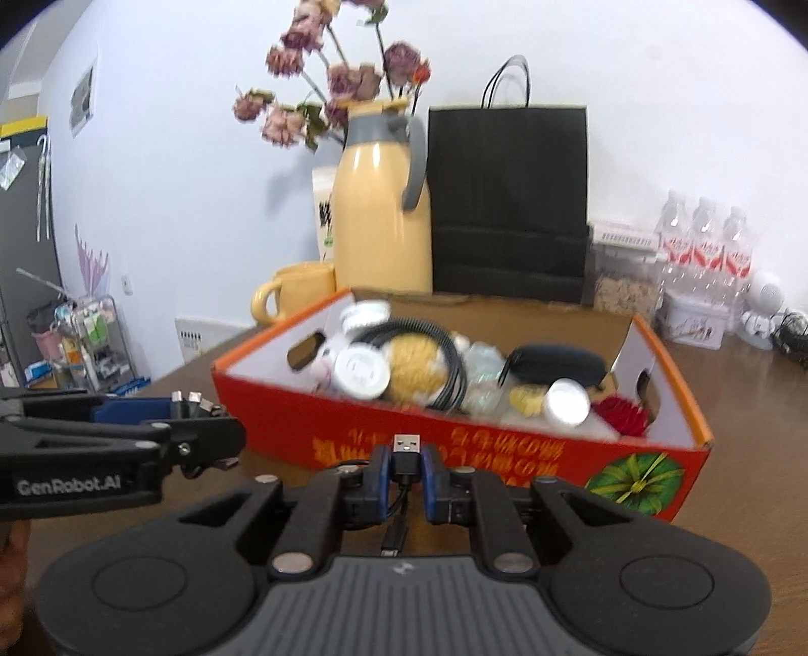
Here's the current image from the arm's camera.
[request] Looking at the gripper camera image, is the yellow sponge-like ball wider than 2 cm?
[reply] Yep.
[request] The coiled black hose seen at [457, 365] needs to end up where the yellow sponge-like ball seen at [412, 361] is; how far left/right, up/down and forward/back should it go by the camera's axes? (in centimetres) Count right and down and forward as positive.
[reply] (-3.2, -0.3, 1.0)
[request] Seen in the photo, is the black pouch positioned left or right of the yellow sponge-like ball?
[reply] right
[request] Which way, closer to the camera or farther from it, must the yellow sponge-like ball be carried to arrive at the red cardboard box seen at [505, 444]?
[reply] closer
